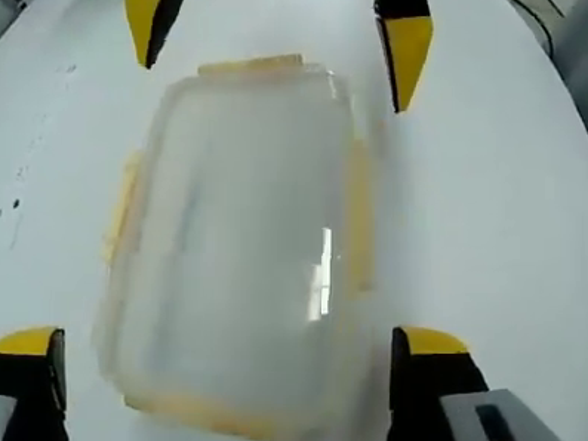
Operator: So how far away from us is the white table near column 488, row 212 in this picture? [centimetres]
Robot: 17.8 cm
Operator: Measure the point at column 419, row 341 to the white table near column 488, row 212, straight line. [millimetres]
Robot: 123 mm
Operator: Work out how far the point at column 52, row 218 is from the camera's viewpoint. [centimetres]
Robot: 23.7 cm
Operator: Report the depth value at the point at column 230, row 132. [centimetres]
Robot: 23.3 cm
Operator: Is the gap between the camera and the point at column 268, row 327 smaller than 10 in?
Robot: yes
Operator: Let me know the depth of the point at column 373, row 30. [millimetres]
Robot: 248 mm
